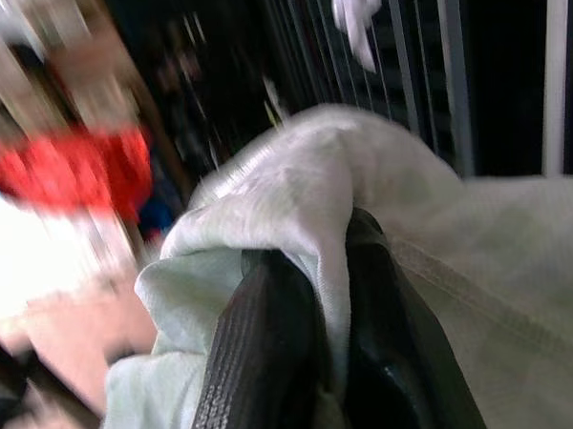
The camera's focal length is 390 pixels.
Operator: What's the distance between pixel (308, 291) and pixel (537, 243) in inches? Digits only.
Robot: 2.6
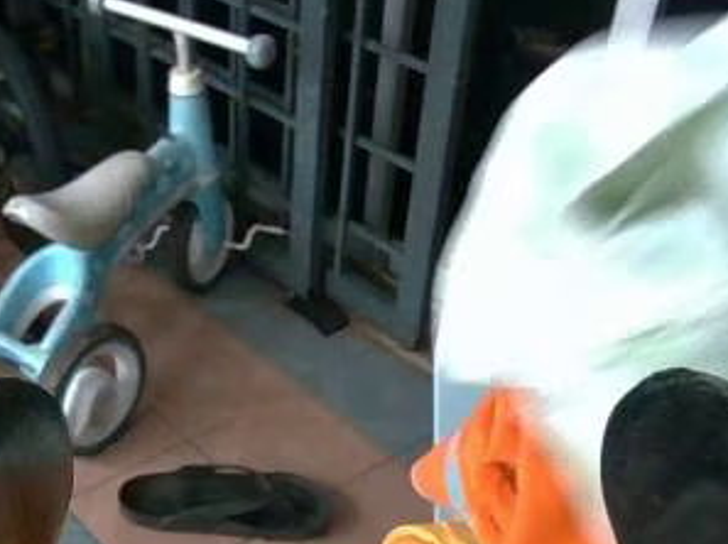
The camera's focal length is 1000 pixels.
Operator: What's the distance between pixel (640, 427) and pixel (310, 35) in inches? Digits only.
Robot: 44.4
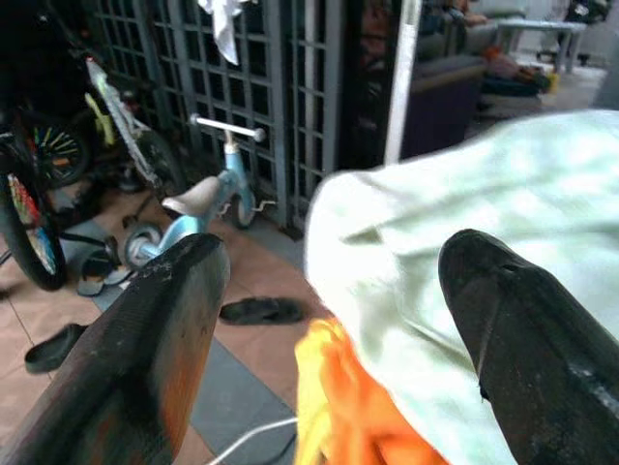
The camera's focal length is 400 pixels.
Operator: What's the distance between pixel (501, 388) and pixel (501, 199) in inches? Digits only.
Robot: 4.6
